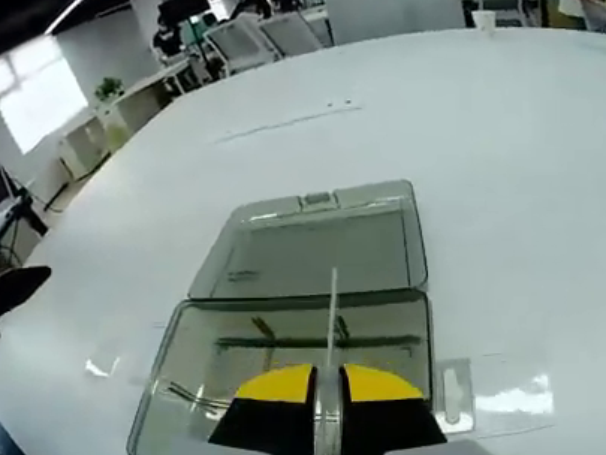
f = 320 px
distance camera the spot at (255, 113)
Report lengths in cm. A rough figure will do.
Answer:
61 centimeters
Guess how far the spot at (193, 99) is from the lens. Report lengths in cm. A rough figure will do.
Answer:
101 centimeters
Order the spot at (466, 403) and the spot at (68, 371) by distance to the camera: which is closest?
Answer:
the spot at (466, 403)
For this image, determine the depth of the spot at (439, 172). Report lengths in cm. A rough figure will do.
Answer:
29 centimeters
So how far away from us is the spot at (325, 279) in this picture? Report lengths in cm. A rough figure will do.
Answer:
21 centimeters
